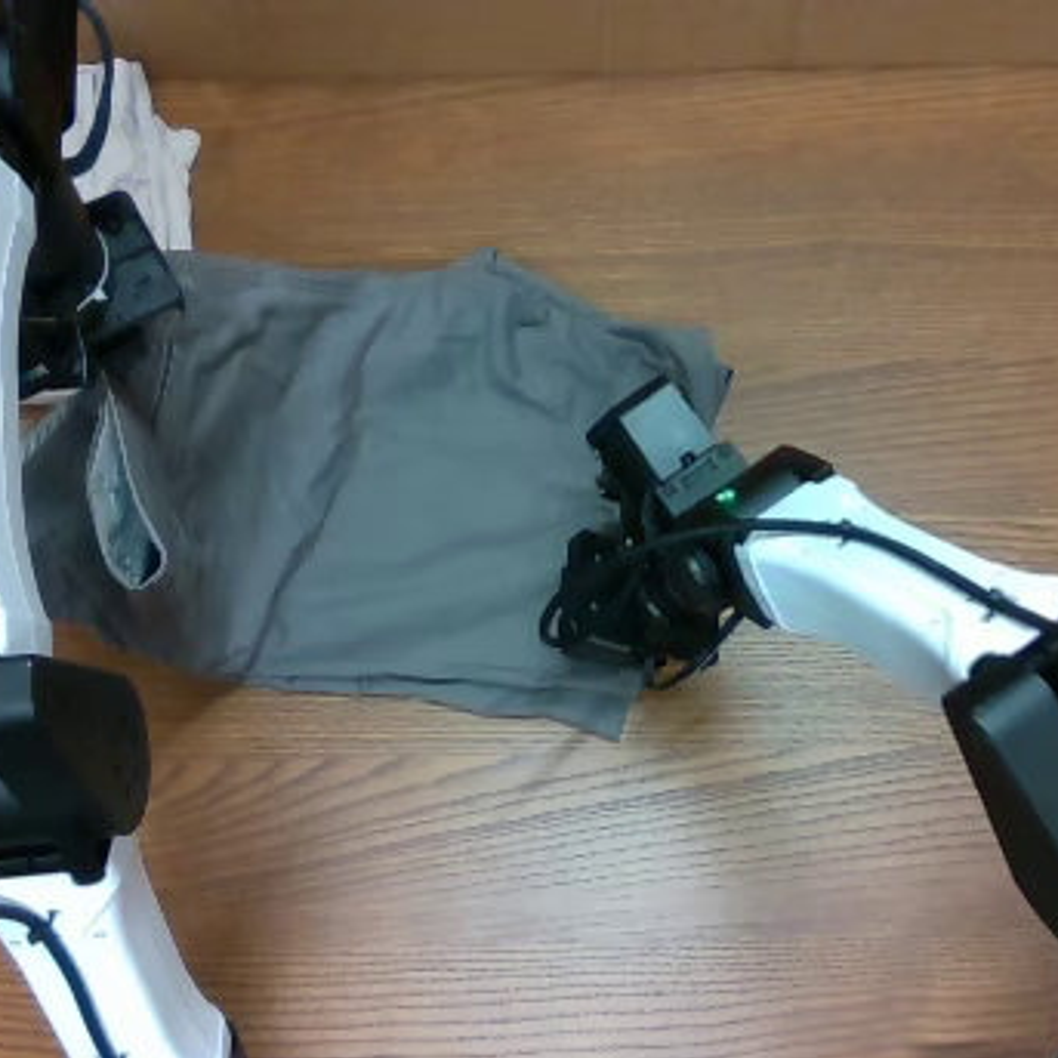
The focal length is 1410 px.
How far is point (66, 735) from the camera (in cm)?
47.2
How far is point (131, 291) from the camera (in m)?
0.663
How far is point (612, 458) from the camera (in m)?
0.760
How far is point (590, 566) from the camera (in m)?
0.824
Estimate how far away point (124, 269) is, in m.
0.666
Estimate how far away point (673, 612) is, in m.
0.786
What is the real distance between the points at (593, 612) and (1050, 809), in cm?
37.5
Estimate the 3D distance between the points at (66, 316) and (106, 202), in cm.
7.5
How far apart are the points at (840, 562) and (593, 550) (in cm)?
25.2
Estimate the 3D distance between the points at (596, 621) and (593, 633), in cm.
0.8
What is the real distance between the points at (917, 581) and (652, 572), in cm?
24.4
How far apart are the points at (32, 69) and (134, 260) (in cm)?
15.5
